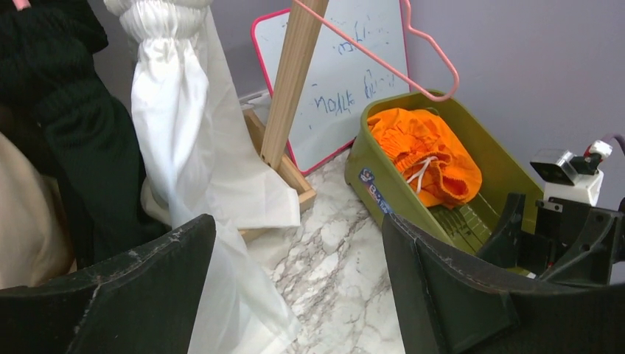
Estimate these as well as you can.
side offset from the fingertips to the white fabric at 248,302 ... 9.3 cm left.
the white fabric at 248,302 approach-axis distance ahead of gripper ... 8.9 cm.
